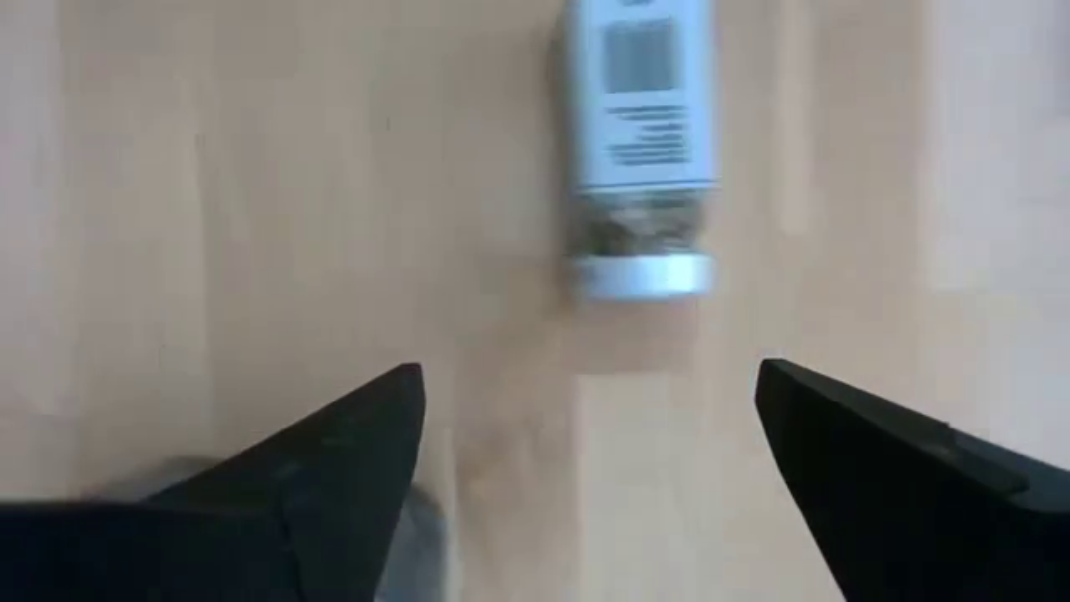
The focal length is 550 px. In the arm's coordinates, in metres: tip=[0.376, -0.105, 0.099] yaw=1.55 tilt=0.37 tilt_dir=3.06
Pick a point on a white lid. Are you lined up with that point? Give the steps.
White lid: pixel (641, 276)
Where the gripper would land: (556, 352)
Offset right in the picture ≈ 0.023 m
Offset up in the picture ≈ 0.027 m
Picture right, in the arm's axes = (cos(yaw), sin(yaw)) = (cos(1.55), sin(1.55)) = (0.021, 1.000)
Picture up, in the arm's axes = (-sin(yaw), cos(yaw)) = (-1.000, 0.021)
Move = offset right × picture right + offset up × picture up = 0.023 × (0.021, 1.000) + 0.027 × (-1.000, 0.021) = (-0.027, 0.024) m
Target = tip + move = (0.376, -0.105) + (-0.027, 0.024) = (0.349, -0.081) m
Distance to move = √((-0.027)² + 0.024²) = 0.036 m
Lined up (within 0.02 m)? 0.036 ≥ 0.02, so no
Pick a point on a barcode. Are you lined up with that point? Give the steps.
Barcode: pixel (641, 42)
Where the gripper would land: (556, 352)
Offset right in the picture ≈ 0.023 m
Offset up in the picture ≈ 0.098 m
Picture right, in the arm's axes = (cos(yaw), sin(yaw)) = (cos(1.55), sin(1.55)) = (0.021, 1.000)
Picture up, in the arm's axes = (-sin(yaw), cos(yaw)) = (-1.000, 0.021)
Move = offset right × picture right + offset up × picture up = 0.023 × (0.021, 1.000) + 0.098 × (-1.000, 0.021) = (-0.098, 0.025) m
Target = tip + move = (0.376, -0.105) + (-0.098, 0.025) = (0.278, -0.080) m
Distance to move = √((-0.098)² + 0.025²) = 0.101 m
Lined up (within 0.02 m)? 0.101 ≥ 0.02, so no
